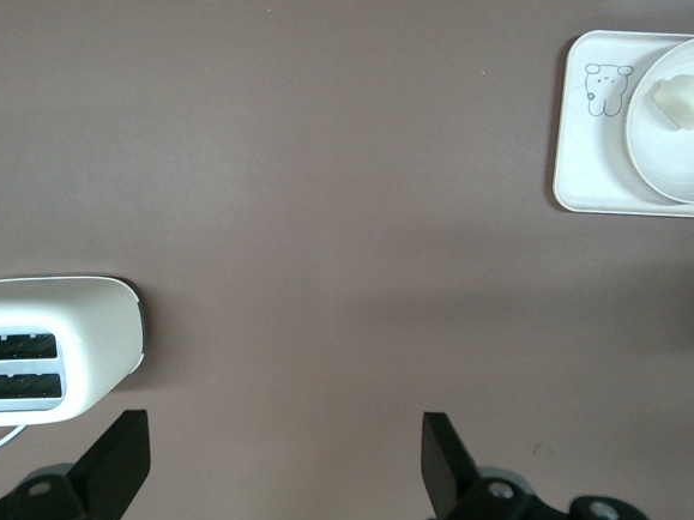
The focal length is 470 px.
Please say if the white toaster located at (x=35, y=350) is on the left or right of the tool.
left
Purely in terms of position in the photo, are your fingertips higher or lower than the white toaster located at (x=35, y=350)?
In the photo, the fingertips appear lower than the white toaster located at (x=35, y=350).
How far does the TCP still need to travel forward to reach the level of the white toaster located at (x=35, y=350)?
32.1 cm or so.
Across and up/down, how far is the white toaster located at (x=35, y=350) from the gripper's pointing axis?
It's 28.6 cm to the left and 5.8 cm down.
